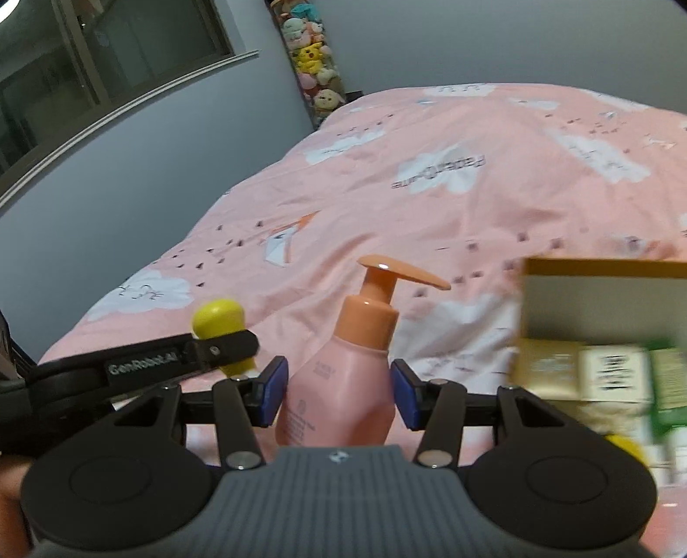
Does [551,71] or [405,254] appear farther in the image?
[551,71]

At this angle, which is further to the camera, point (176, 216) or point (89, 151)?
point (176, 216)

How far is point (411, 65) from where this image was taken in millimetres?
1674

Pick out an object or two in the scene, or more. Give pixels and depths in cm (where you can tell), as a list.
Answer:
- pink pump bottle (346,382): 12.5 cm
- orange-rimmed box (607,326): 20.8 cm
- window (106,56)

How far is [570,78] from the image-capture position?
1.27m

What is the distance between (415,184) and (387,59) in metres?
1.69

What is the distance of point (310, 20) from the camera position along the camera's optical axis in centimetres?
154.5

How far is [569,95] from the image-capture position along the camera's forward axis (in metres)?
0.73

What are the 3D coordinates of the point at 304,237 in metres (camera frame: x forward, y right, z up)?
(0.512, -0.062, 0.065)

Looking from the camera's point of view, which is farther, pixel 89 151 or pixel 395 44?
pixel 395 44

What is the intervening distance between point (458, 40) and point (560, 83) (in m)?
0.65

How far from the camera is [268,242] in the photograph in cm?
53.3

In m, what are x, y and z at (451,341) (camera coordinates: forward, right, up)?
(0.300, 0.104, -0.060)

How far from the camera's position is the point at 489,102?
576 mm

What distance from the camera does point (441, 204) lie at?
485 millimetres

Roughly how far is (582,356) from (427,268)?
0.621ft

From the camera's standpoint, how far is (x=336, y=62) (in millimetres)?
1819

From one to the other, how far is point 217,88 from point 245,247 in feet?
4.46
